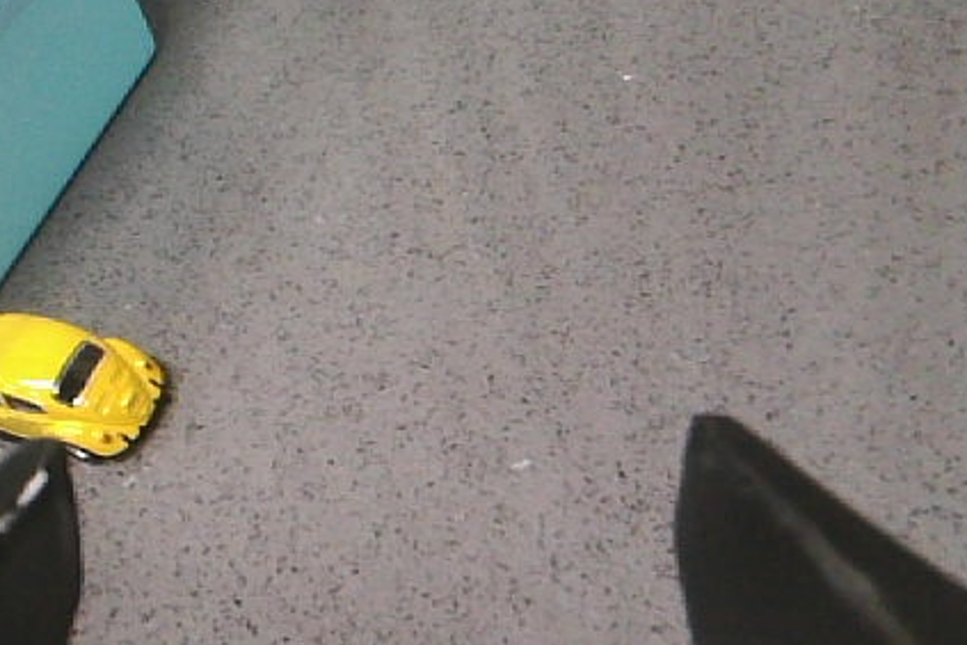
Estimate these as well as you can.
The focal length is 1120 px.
1. With respect to the gripper, is the yellow beetle located on the left or on the right?
left
2. In the approach direction, what's the distance between the fingertips and the yellow beetle (mm)? A rough figure will do. Say it as you would aloud.
two hundred eighty millimetres
